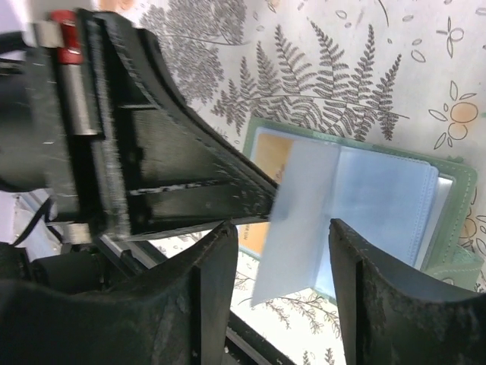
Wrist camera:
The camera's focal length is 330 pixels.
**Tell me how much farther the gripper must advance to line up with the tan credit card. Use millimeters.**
approximately 89 millimetres

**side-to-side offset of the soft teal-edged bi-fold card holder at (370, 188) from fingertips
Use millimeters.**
right by 50 millimetres

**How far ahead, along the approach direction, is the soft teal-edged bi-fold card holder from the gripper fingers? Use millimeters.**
approximately 40 millimetres

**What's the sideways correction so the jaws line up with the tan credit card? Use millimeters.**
left by 7 millimetres

